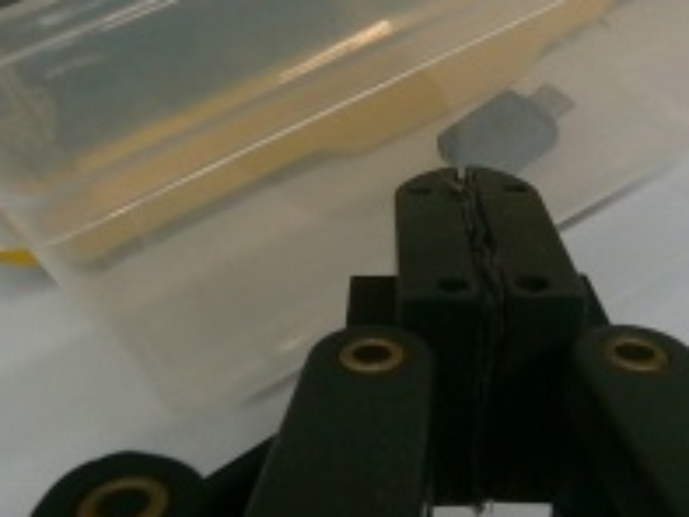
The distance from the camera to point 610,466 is 62 mm.
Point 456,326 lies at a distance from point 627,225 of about 100 mm.
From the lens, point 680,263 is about 156 mm away.
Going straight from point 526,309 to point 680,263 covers 96 mm.
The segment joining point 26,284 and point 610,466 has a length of 143 mm.
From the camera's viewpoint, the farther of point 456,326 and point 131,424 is point 131,424.
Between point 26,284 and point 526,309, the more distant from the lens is point 26,284.
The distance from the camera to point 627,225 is 162 mm.
